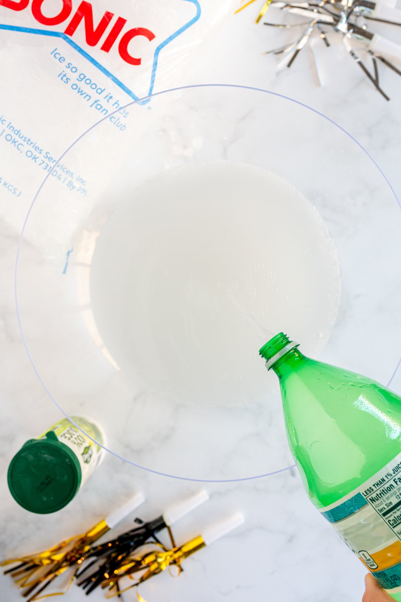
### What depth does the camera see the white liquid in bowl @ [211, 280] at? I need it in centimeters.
Approximately 63.2 cm.

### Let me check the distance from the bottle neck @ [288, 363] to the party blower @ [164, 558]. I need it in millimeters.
Approximately 304 mm.

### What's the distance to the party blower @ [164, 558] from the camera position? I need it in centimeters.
Approximately 67.4 cm.

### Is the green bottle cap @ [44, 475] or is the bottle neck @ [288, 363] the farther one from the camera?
The green bottle cap.

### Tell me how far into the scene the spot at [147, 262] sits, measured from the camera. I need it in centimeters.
Approximately 63.5 cm.

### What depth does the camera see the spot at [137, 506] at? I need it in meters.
Approximately 0.676 m.

